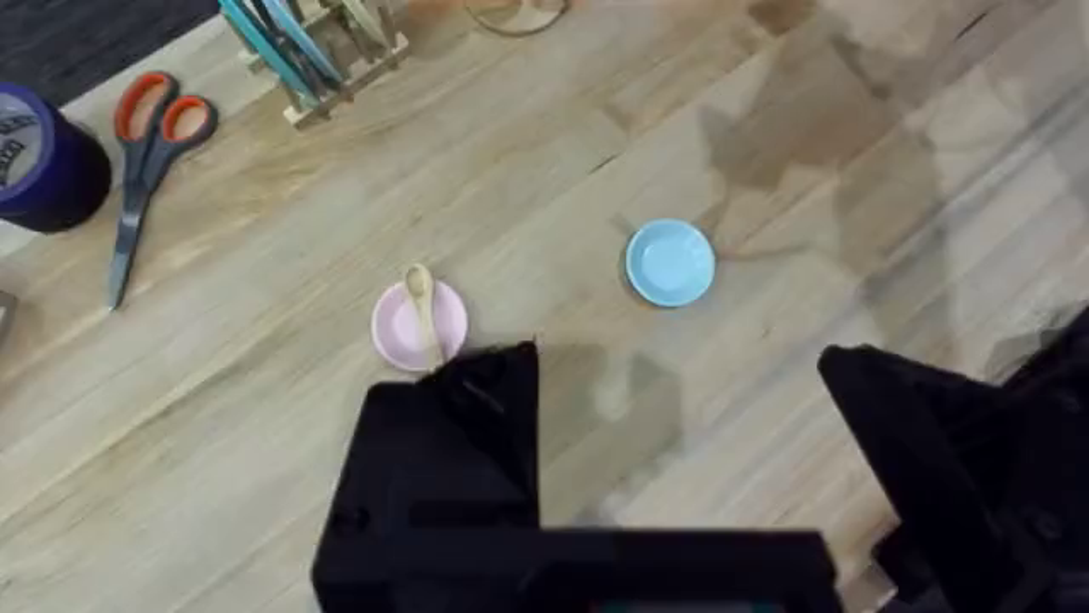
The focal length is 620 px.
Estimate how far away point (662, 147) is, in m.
0.57
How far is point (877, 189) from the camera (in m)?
0.58
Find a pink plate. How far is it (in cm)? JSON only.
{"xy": [395, 329], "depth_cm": 52.5}
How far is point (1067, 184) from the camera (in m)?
0.60
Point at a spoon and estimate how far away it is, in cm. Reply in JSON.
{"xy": [417, 278], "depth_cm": 52.7}
